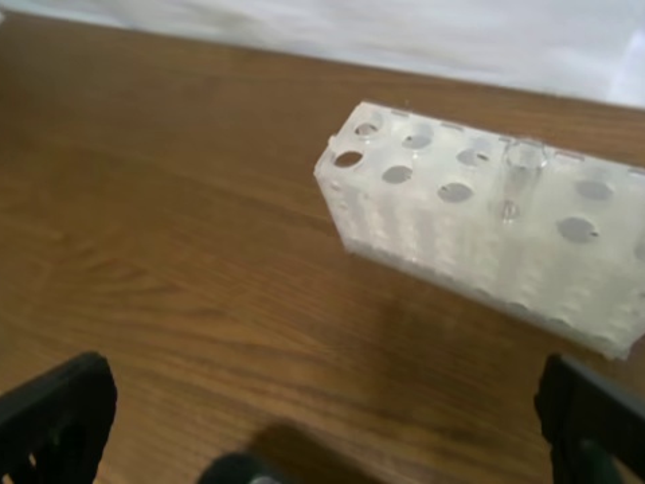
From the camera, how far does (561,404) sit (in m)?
0.084

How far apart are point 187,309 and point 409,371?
16.8 cm

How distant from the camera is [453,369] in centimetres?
26.1

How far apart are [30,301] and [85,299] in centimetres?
5.5

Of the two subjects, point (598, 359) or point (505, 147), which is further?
point (598, 359)

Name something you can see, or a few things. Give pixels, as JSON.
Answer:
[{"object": "clear test-tube rack", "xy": [515, 235]}]

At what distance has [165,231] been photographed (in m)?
0.373

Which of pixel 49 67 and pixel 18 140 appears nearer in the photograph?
pixel 18 140

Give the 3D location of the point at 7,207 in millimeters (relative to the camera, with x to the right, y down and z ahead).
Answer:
(-317, -34, 441)

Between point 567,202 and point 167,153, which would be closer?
point 567,202

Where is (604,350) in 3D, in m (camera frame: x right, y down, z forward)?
(0.161, 0.062, 0.247)

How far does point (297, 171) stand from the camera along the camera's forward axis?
14.63 inches

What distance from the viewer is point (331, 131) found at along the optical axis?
0.386 meters

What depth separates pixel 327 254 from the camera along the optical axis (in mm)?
323

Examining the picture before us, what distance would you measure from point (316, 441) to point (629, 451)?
217 mm

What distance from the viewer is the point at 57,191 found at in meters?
0.435

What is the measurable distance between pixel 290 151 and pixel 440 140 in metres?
0.178

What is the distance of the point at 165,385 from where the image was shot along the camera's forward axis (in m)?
0.299
